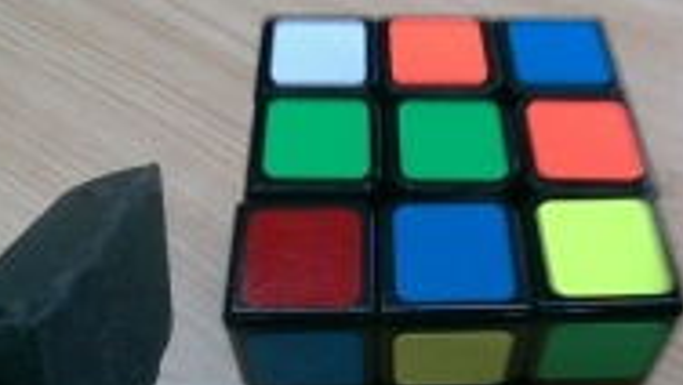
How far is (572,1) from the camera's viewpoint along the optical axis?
214 millimetres

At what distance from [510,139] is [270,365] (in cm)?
4.5

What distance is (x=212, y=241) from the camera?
0.169 m

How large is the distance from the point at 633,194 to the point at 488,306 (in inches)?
0.87

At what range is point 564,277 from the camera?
3.79 inches

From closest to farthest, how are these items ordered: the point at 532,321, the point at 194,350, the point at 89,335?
the point at 89,335, the point at 532,321, the point at 194,350

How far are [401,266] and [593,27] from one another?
43mm

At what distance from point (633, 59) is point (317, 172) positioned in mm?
140

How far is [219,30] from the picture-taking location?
211 millimetres

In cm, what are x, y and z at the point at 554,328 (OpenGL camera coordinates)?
(2.6, -1.7, -9.6)

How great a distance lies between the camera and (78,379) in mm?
73

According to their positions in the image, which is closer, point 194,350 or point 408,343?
point 408,343

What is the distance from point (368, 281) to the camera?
0.318ft

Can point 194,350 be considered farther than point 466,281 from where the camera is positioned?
Yes

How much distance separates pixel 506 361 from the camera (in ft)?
0.336

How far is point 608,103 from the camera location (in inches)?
4.09

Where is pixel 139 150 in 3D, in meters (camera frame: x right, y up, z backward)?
(-0.046, 0.010, -0.185)

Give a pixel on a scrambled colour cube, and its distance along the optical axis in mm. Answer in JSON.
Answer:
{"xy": [445, 208], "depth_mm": 90}
